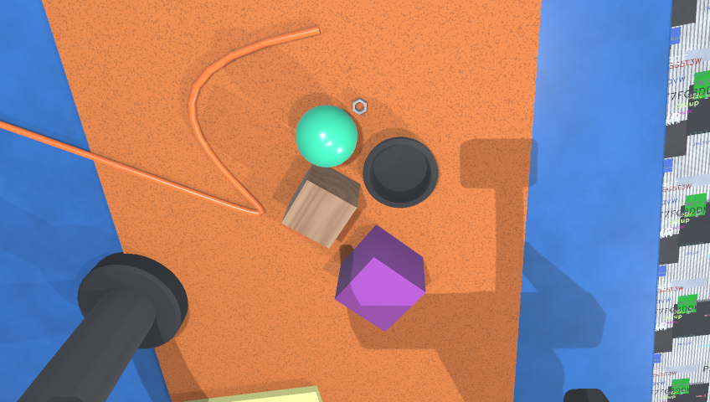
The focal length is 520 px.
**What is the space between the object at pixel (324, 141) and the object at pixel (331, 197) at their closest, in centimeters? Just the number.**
0.7

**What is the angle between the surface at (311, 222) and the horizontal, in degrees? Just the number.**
0

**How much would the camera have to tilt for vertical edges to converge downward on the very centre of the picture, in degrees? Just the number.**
27

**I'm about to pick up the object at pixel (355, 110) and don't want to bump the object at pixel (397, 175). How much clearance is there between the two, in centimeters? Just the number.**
2.4

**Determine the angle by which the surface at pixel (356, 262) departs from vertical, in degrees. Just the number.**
0

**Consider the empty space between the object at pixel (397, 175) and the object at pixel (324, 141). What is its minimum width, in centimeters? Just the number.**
1.1

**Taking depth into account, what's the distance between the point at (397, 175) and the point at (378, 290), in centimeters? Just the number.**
8.6

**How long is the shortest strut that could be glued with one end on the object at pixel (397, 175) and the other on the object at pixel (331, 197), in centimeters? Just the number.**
0.7

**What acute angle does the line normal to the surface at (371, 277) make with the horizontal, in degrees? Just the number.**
90

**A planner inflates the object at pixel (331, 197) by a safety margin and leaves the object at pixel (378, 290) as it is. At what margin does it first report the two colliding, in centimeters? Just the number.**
2.6

